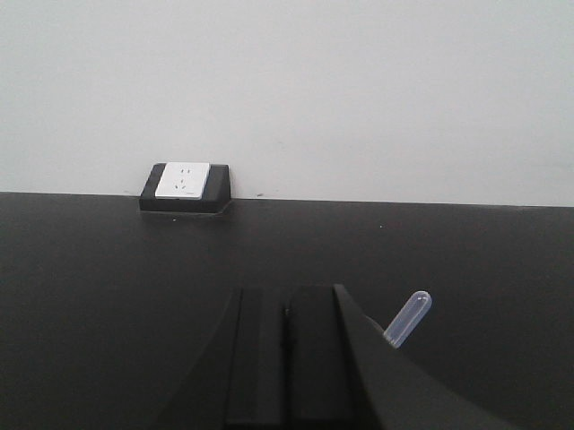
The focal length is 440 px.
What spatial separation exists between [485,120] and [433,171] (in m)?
0.116

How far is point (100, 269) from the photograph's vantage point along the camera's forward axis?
1.839 feet

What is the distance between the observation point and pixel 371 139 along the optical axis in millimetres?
767

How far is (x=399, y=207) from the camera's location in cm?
76.5

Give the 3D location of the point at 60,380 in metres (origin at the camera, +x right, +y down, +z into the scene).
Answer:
(-0.187, 0.148, 0.369)

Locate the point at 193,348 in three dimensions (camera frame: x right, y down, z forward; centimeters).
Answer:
(-8.5, 13.5, 40.6)

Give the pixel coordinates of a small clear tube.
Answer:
[408,317]

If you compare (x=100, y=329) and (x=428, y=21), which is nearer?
(x=100, y=329)

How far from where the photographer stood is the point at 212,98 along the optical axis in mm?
781

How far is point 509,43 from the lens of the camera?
27.29 inches

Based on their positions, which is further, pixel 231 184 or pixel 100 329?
pixel 231 184

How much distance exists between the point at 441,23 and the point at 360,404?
737 mm

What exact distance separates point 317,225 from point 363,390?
0.619m

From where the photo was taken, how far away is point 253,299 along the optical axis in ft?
0.353

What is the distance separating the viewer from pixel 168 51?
2.514ft

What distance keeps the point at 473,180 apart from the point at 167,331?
57.6 centimetres

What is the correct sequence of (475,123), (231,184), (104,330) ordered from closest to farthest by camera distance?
(104,330) → (475,123) → (231,184)

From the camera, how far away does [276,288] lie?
508 mm
